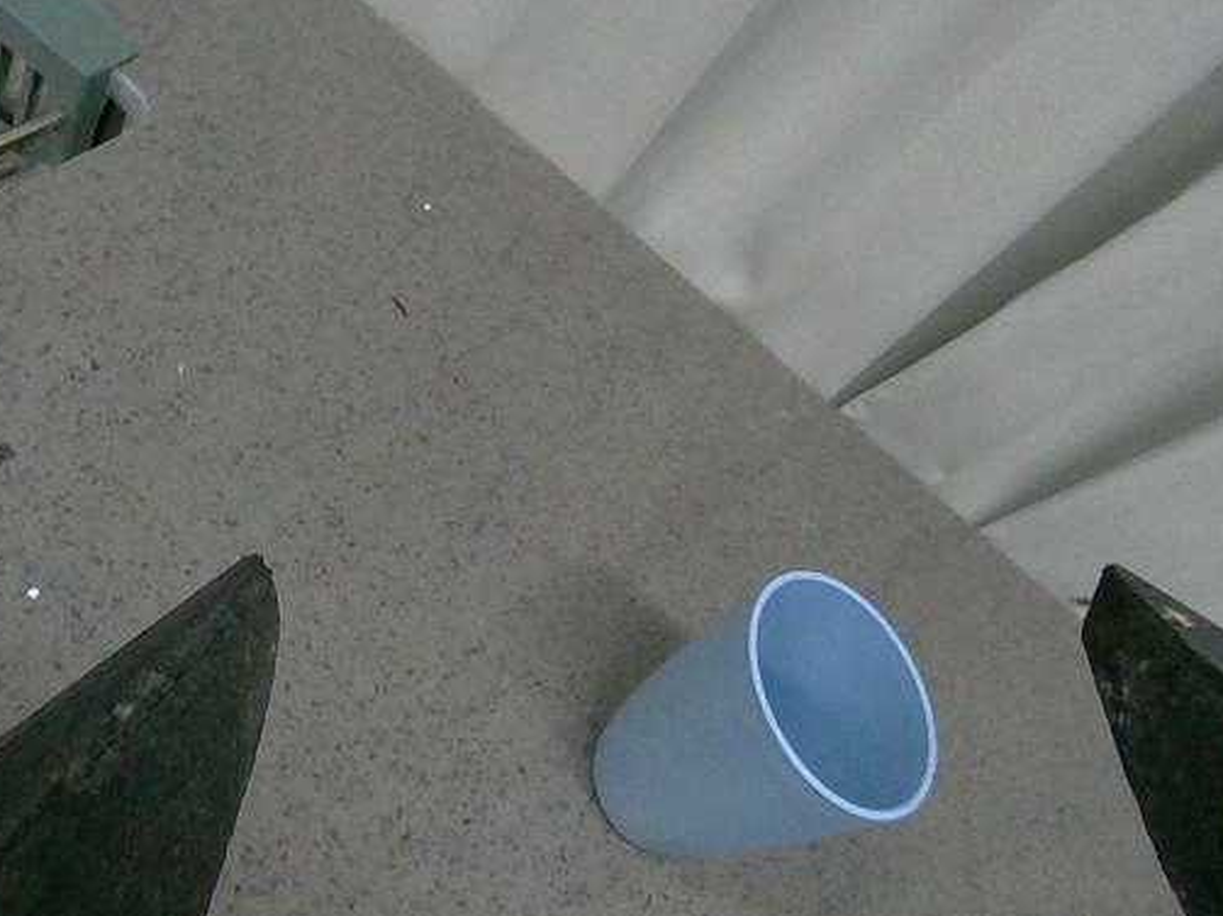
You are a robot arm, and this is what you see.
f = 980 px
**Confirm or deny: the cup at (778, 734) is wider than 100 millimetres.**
No.

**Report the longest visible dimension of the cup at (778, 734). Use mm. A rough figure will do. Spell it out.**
One hundred fourteen millimetres.

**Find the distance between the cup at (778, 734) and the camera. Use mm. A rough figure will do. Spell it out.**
Two hundred seventy-four millimetres.

